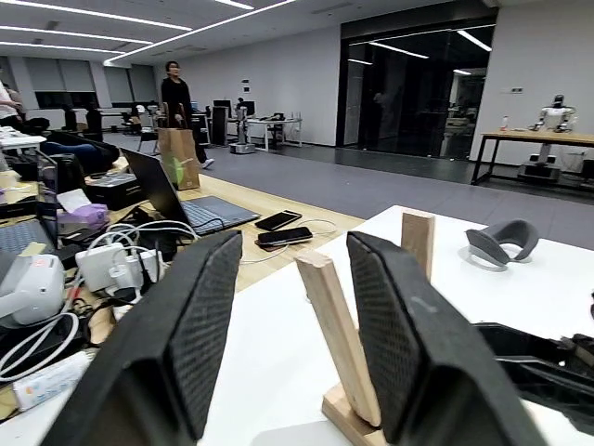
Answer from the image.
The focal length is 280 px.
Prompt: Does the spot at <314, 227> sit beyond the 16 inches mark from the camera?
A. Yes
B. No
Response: A.

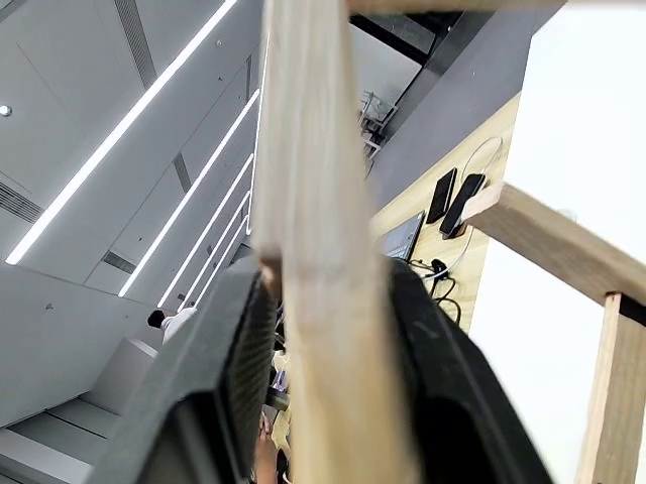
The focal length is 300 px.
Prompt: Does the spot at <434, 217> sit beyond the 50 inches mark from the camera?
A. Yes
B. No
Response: B.

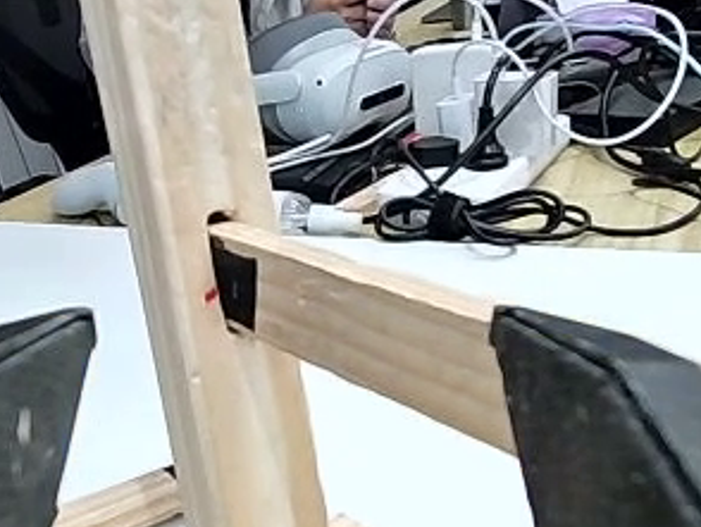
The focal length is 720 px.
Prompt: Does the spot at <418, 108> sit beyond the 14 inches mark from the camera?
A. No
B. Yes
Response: B.

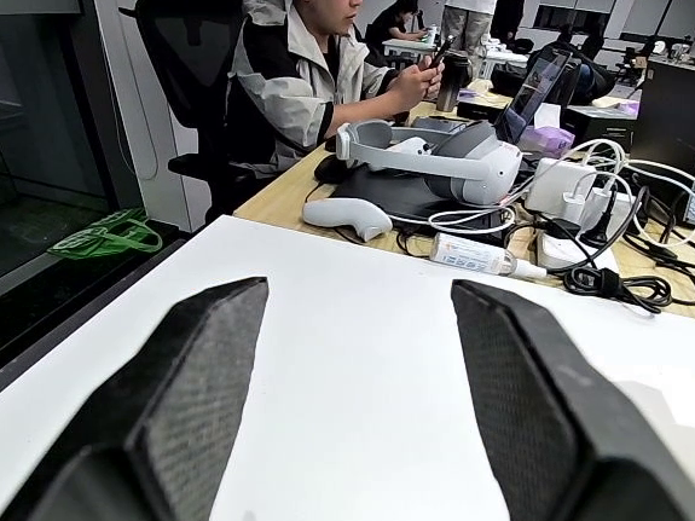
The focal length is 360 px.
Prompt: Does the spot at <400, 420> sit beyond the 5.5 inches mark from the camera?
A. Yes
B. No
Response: A.

